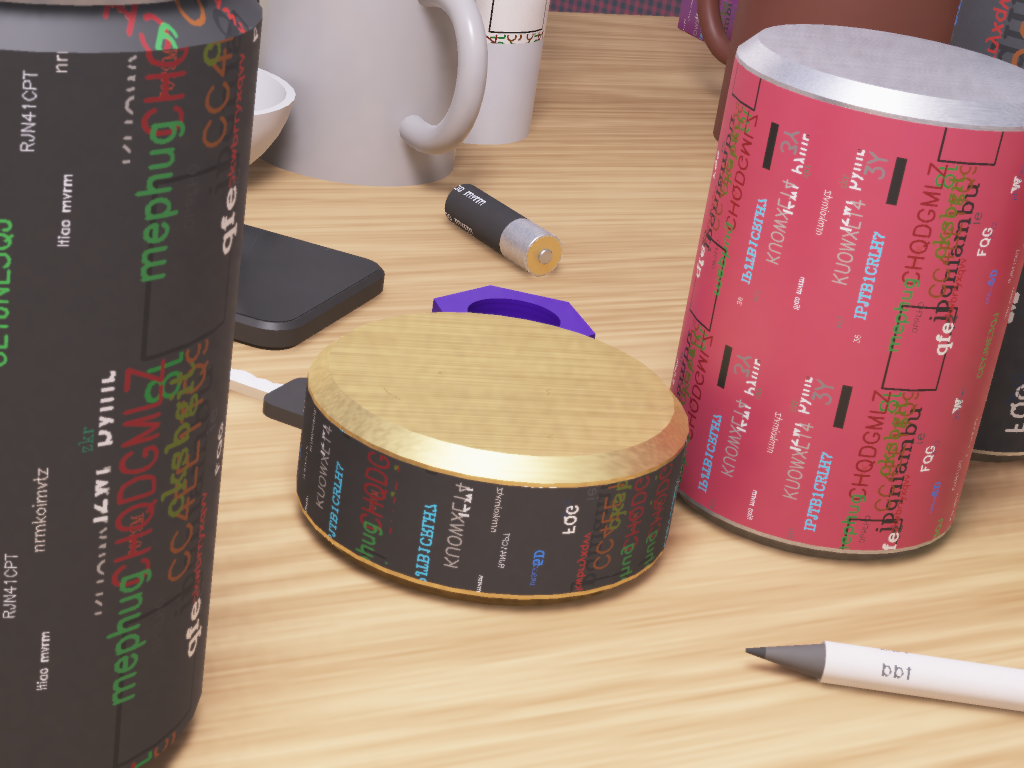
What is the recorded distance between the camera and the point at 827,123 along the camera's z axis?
0.375 m

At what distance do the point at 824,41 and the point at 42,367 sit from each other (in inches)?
8.76

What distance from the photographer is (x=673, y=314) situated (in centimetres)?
55.0

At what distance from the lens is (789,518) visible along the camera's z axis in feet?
1.334

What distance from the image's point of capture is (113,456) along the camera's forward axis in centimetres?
26.4

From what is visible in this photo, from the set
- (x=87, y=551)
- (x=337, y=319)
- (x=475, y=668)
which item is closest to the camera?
(x=87, y=551)

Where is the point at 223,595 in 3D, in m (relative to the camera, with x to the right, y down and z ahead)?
(-0.058, 0.043, 0.360)

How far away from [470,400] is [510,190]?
275mm

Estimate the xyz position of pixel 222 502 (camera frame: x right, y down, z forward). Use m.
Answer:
(-0.064, 0.026, 0.396)

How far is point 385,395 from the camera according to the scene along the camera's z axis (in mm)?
376

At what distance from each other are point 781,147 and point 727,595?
0.098 m

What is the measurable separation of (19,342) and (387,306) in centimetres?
27.5

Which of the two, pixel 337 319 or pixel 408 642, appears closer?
pixel 408 642

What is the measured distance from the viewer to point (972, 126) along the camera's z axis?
0.370m

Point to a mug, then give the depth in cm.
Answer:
(375, 86), 61.1 cm

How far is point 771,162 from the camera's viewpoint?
38.7cm

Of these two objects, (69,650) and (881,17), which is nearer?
(69,650)

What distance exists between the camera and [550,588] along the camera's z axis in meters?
0.369
